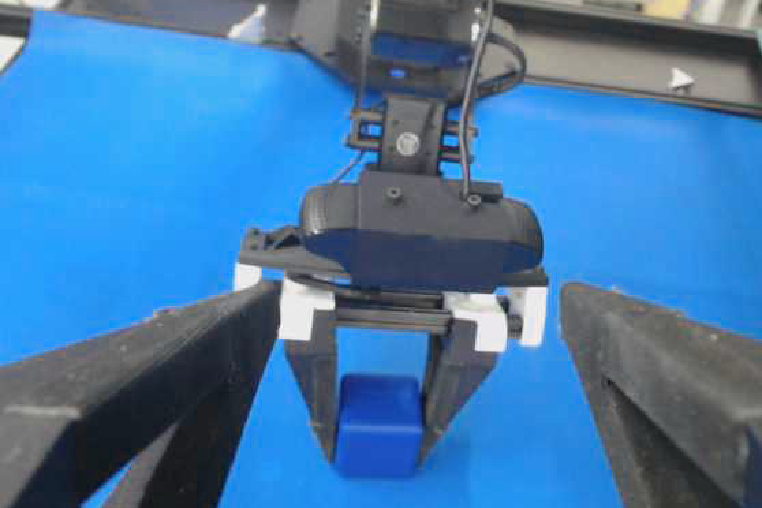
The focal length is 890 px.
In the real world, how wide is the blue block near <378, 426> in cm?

4.0 centimetres.

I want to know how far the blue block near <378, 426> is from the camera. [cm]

42.0 centimetres.

